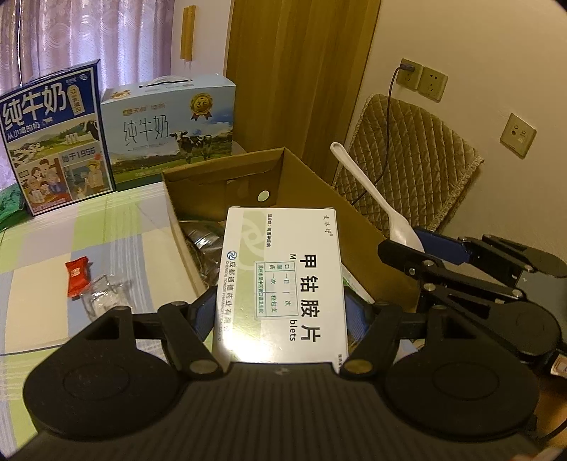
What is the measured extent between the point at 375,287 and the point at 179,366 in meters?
0.323

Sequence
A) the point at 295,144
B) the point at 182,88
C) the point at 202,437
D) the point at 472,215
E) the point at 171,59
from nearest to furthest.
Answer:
the point at 202,437 < the point at 182,88 < the point at 472,215 < the point at 295,144 < the point at 171,59

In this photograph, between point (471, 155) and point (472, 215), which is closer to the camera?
point (471, 155)

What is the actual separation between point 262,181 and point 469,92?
24.03 inches

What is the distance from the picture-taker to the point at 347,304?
13.1 cm

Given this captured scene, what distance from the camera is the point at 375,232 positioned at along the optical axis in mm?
316

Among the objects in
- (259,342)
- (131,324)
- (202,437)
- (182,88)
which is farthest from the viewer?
(182,88)

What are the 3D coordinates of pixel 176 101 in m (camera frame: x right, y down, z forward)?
(-0.199, -0.239, 0.435)

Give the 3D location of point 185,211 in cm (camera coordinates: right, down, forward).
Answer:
(-15.8, -2.6, 41.3)

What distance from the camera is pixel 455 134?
56.2cm

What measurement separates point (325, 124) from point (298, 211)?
796 mm

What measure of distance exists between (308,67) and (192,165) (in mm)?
530

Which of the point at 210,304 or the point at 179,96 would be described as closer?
the point at 210,304

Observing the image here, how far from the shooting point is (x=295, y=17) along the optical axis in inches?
21.36

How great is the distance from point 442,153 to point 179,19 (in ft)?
3.665

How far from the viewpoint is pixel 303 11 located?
537mm

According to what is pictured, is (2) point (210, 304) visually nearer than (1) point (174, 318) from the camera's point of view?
No

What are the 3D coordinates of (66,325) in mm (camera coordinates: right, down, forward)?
(-313, 143, 270)

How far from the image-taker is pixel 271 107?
2.333 feet

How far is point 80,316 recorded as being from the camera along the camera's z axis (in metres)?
0.288

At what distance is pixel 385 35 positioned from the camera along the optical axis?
0.655 meters

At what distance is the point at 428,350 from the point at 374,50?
3.126 feet

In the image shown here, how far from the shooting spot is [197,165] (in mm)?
371
